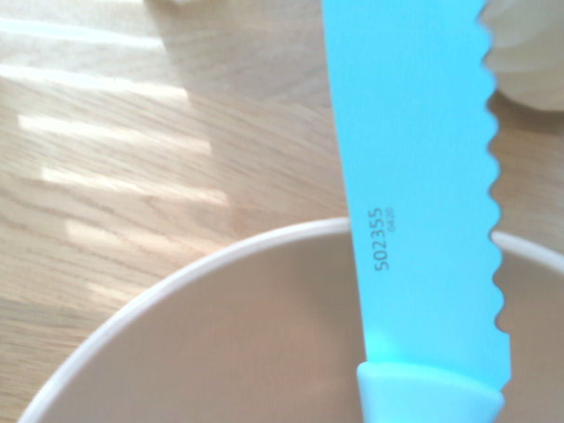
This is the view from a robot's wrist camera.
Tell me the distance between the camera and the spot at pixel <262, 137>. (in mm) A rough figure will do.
approximately 240 mm

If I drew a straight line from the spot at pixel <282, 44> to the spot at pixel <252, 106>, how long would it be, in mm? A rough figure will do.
approximately 34 mm

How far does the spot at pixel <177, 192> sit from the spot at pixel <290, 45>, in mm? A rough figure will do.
approximately 85 mm

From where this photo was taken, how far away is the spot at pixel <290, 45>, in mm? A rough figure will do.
approximately 254 mm

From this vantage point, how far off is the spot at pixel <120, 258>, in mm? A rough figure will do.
approximately 225 mm

